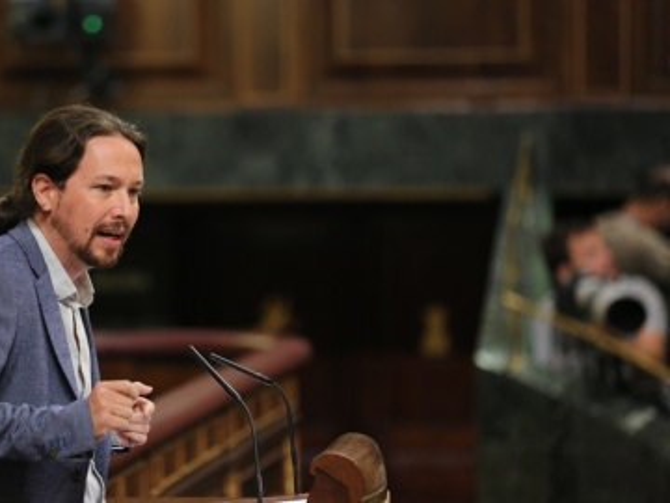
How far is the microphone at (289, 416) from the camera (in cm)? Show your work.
Edge pixels: (212, 352), (300, 491)
Real span across the line of sight ≈ 24.0 cm
Span in pixels = √((300 - 212)² + (491 - 352)²) = 165 px
Focal length ≈ 6010 px
Depth = focal length · real span / span in pixels = 6010 · 24.0 / 165 = 874.2 cm
